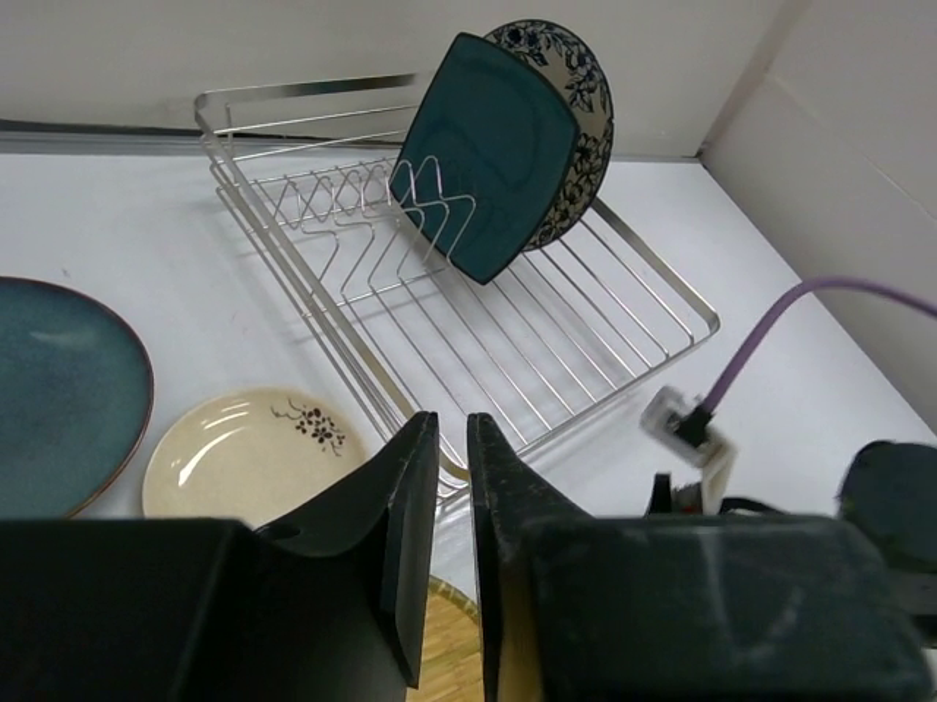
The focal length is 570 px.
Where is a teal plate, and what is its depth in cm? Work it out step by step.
Location: (492, 120)
Edge pixels: (439, 249), (530, 68)
Span in pixels = √((530 − 439)² + (249 − 68)²) = 203 px
Physical span ≈ 18.2 cm
Distance = focal length × physical span ÷ span in pixels = 570 × 18.2 ÷ 203 = 51.1 cm
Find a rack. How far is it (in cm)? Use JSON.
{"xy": [538, 347], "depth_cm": 57.3}
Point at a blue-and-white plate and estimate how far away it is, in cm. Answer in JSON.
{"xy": [545, 44], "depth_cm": 52.0}
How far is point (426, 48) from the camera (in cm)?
63.5
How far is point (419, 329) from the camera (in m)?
0.539
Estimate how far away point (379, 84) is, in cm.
61.0
